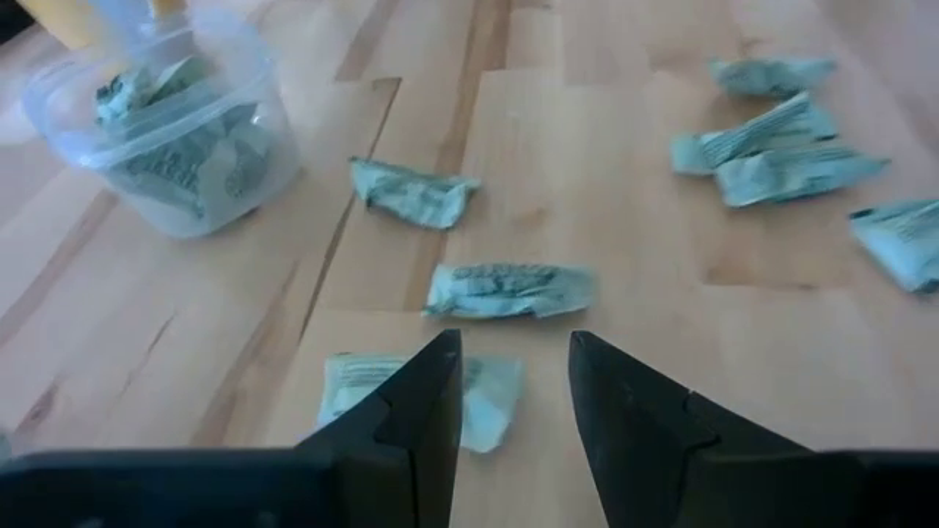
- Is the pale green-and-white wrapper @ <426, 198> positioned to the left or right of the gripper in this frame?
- Left, I think.
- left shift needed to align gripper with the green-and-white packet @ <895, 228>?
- nope
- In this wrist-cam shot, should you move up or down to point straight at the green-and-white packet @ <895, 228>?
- Camera frame says up.
